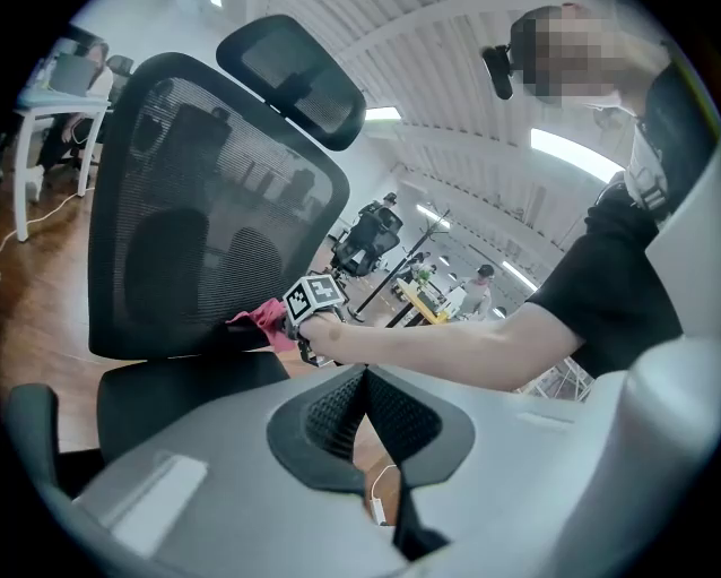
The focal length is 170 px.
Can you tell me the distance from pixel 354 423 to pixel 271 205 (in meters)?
0.353

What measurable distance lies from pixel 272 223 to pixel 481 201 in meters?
3.935

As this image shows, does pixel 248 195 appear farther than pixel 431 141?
No

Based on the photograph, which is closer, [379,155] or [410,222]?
[379,155]

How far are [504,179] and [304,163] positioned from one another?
311.5 cm

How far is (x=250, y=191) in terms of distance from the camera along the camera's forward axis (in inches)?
9.61

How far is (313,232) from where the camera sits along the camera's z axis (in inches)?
15.18

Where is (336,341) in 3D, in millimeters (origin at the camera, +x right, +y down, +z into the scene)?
(-37, 80, 256)

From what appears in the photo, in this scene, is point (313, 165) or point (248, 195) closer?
point (248, 195)

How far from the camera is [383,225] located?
5.386ft

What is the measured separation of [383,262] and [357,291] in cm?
120.5

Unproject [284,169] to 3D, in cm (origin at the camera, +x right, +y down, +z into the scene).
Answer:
(-14.7, -22.9, 27.1)

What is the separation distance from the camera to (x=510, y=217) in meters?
2.421

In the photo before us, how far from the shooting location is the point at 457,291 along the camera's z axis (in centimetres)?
147.3

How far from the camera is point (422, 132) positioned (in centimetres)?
211.8

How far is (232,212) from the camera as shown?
235 millimetres

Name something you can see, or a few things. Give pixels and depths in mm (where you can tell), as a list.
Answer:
- headrest (292, 79)
- crumpled pink cloth (261, 321): 348 mm

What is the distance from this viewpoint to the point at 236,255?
27.0cm
